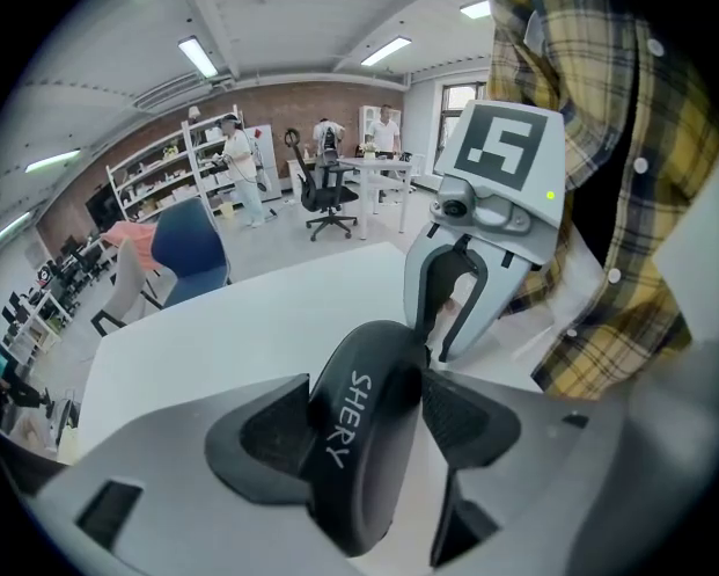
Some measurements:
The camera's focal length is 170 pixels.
I'd like the distance from the camera to the spot at [340, 237]. I need it in inches. 79.6 inches
How distant is the spot at [390, 301] from the spot at [357, 268], in inches? 3.2 inches
How far is the spot at [510, 355] from where the picture was taken, in inches? 6.3 inches
Camera-to-spot at [452, 438] range, in inches? 2.3 inches
Measure how far the spot at [474, 151] and the spot at [510, 355] are from each other. I need it in inches. 8.3 inches
